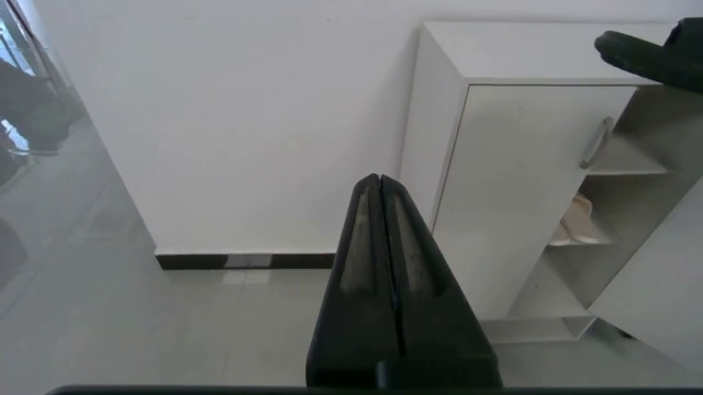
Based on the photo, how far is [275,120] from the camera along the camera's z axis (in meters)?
0.842

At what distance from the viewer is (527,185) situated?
0.661m

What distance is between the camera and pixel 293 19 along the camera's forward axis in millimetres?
693

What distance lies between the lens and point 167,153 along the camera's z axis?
881 mm

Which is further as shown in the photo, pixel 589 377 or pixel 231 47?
pixel 589 377

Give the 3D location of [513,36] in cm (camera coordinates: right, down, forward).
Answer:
(29.5, -30.0, 64.4)

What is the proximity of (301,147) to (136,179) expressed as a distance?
44.1 centimetres

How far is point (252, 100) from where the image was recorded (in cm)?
80.2

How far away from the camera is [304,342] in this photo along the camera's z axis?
1005 millimetres

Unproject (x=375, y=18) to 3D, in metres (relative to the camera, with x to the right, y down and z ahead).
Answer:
(0.049, -0.363, 0.704)

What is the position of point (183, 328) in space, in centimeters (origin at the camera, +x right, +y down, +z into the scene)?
(-49.2, 37.4, 105.5)

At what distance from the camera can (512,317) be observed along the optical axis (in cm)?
99.4

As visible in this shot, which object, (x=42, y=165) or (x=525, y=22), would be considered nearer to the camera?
(x=525, y=22)

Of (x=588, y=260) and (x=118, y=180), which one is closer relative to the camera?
(x=588, y=260)

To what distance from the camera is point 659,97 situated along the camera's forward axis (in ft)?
2.613

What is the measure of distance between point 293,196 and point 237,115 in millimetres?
282

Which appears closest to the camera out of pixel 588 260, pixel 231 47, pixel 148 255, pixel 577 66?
pixel 577 66

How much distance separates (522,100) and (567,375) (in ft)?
2.966

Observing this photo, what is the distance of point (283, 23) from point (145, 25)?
0.865ft

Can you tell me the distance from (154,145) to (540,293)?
44.36 inches

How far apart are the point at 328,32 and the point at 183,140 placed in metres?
0.431

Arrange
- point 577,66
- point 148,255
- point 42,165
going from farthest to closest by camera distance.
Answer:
point 42,165
point 148,255
point 577,66

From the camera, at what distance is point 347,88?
0.802m
